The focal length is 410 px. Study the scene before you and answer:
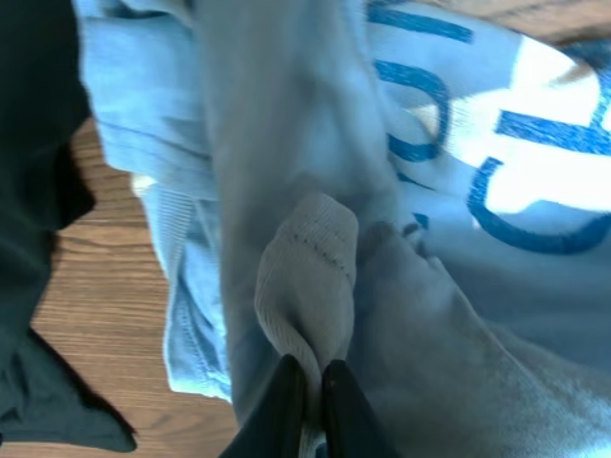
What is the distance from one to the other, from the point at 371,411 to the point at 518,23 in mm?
126

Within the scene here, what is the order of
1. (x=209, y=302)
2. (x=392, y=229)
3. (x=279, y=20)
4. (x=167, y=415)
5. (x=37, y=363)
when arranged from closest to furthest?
(x=279, y=20) → (x=392, y=229) → (x=209, y=302) → (x=37, y=363) → (x=167, y=415)

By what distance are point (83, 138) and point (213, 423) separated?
0.211 m

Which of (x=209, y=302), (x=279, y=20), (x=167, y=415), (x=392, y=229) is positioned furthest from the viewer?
(x=167, y=415)

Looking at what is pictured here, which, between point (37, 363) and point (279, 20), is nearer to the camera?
point (279, 20)

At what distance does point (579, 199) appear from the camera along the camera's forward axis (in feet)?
0.490

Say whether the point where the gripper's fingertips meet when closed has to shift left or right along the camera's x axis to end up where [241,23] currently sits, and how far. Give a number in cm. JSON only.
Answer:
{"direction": "left", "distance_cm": 2.0}

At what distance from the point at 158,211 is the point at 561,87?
0.493 ft

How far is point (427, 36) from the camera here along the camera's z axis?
126 millimetres

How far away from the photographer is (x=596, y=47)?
5.00 inches

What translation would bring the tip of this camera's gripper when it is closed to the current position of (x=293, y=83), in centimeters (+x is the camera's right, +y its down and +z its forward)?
(-0.5, -7.8, 3.1)

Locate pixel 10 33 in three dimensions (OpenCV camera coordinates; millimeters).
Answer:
(-87, -58, 123)

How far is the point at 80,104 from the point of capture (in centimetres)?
14.9

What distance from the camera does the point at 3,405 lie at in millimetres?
276

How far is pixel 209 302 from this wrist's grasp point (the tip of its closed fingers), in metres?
0.098

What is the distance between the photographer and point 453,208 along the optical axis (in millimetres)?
154

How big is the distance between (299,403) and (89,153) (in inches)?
5.77

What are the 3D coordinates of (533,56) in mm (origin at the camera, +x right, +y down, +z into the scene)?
(71, -54, 126)

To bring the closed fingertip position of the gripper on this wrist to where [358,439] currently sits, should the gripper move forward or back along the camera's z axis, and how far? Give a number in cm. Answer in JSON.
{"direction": "back", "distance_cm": 3.6}

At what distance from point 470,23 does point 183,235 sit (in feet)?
0.419

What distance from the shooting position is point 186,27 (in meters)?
0.128

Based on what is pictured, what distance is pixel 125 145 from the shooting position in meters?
0.150

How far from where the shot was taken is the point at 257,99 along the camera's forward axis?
0.126m

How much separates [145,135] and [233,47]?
0.157 feet

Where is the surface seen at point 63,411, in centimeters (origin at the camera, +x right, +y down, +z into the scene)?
(-16.3, 12.3, 27.9)

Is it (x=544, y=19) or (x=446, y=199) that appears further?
(x=446, y=199)
